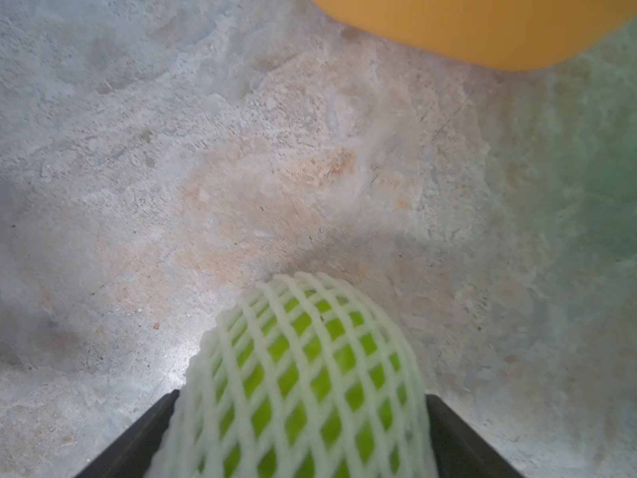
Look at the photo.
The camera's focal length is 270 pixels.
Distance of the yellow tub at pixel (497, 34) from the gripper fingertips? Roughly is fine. 14 cm
